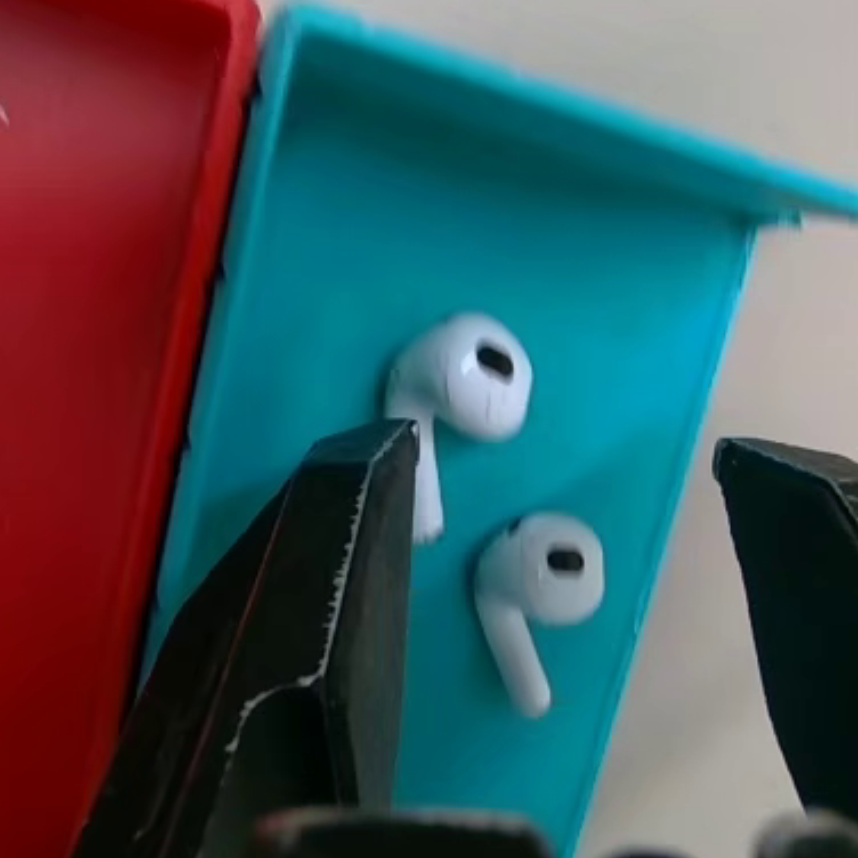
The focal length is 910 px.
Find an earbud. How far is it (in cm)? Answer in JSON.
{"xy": [537, 571], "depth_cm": 11.9}
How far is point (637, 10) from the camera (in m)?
0.123
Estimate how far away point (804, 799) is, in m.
0.081
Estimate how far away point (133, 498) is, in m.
0.098
